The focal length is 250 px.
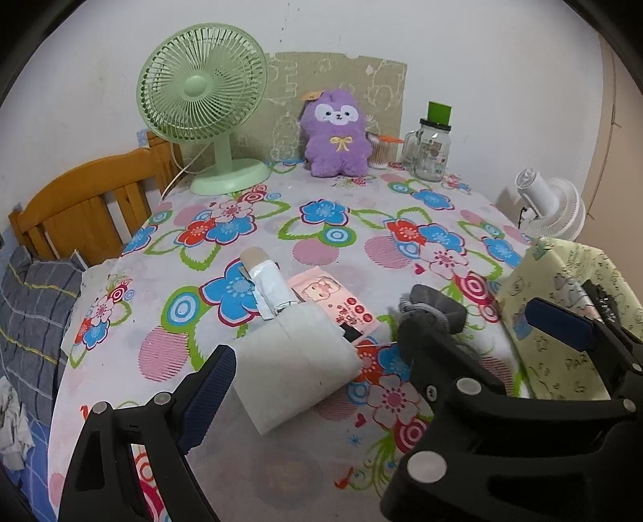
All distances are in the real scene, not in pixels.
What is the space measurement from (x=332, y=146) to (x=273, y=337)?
40.4 centimetres

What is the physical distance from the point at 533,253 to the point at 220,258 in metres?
0.331

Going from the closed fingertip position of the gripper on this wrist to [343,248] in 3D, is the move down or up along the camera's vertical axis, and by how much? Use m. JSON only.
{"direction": "up", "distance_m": 0.073}

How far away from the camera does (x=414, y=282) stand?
10.01 inches

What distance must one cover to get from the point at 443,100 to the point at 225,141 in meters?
0.554

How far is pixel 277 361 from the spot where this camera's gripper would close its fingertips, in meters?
0.036

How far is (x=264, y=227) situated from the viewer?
325mm

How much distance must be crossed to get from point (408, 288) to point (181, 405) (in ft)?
0.753

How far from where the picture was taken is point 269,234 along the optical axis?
311 mm

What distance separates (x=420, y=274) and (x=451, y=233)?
124 mm

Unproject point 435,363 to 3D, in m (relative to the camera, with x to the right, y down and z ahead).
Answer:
(0.036, 0.027, 0.072)

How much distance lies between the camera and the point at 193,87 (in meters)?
0.235

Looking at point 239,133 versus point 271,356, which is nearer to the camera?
point 271,356

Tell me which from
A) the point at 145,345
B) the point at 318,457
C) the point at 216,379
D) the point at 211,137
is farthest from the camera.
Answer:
the point at 211,137

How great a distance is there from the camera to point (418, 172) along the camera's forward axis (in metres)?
0.489

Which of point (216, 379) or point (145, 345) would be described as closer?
point (216, 379)

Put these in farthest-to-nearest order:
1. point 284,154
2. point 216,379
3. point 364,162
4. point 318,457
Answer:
1. point 284,154
2. point 364,162
3. point 318,457
4. point 216,379

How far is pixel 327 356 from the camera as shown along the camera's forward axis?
150 millimetres

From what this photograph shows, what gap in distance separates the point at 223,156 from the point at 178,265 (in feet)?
0.910

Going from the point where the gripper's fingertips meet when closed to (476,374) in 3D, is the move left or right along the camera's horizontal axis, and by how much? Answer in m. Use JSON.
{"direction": "right", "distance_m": 0.044}

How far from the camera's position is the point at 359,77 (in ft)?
1.409

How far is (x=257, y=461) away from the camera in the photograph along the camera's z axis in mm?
127

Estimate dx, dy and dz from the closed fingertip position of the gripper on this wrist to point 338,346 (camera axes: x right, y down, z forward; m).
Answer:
(0.010, 0.007, 0.024)

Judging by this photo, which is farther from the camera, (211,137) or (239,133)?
(239,133)

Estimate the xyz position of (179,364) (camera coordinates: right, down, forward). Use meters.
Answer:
(-0.122, 0.071, 0.175)

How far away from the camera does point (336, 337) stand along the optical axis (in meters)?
0.158

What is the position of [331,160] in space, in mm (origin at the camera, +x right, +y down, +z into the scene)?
(14, -234, 440)
